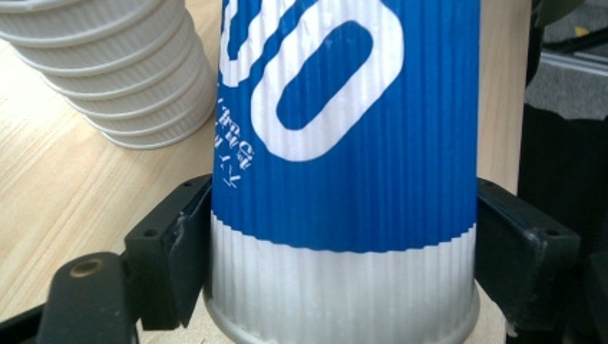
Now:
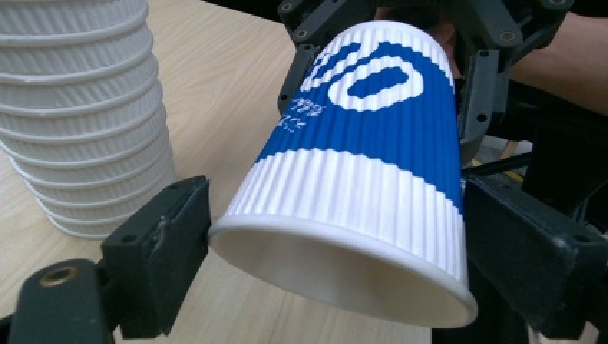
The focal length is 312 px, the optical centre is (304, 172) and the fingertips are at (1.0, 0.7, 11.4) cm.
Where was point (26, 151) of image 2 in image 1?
[40, 59]
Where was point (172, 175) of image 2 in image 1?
[208, 75]
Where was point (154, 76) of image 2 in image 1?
out of view
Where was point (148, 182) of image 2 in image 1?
[180, 85]
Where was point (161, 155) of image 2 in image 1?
[189, 51]
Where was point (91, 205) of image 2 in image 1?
[128, 115]
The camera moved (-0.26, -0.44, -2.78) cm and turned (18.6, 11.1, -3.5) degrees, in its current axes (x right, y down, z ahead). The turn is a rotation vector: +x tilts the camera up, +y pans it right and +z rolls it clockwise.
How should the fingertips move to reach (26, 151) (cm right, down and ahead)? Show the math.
Same point in image 1: (40, 59)
Lens distortion: small
Corrected for the turn = (40, 59) rotated by (-18.6, -11.1, 3.5) degrees = (-51, 134)
Disparity in x = -51 − 26 = -77 px
Pixels from centre = -51 − 304 = -355 px
Depth = (focal length × move right − pixels from centre × move ahead) ÷ disparity = (312 × (-0.26) − (-355) × (-2.78)) ÷ (-77) = (-81.12 − 986.9) ÷ (-77) = -1068.02 ÷ (-77) = 13.9 cm
Right of the camera = (x − centre x) × depth ÷ focal length = (26 − 304) × 13.9 ÷ 312 = -12.4 cm
Down from the camera = (y − centre y) × depth ÷ focal length = (151 − 172) × 13.9 ÷ 312 = -0.9 cm
From the fingertips = (right, down, depth) − fingertips = (-12.4, -0.9, 13.9) − (1.0, 0.7, 11.4) = (-13.4, -1.6, 2.5) cm
Would closing now pinch that exact spot? no
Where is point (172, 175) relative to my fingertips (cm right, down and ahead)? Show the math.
Same point in image 1: (208, 75)
Lens distortion: small
Corrected for the turn = (208, 75) rotated by (-18.6, -11.1, 3.5) degrees = (147, 168)
Disparity in x = 147 − 172 = -25 px
Pixels from centre = 147 − 304 = -157 px
Depth = (focal length × move right − pixels from centre × move ahead) ÷ disparity = (312 × (-0.26) − (-157) × (-2.78)) ÷ (-25) = (-81.12 − 436.46) ÷ (-25) = -517.58 ÷ (-25) = 20.7 cm
Right of the camera = (x − centre x) × depth ÷ focal length = (172 − 304) × 20.7 ÷ 312 = -8.8 cm
Down from the camera = (y − centre y) × depth ÷ focal length = (175 − 172) × 20.7 ÷ 312 = 0.2 cm
From the fingertips = (right, down, depth) − fingertips = (-8.8, 0.2, 20.7) − (1.0, 0.7, 11.4) = (-9.8, -0.5, 9.3) cm
Would closing now pinch that exact spot? no
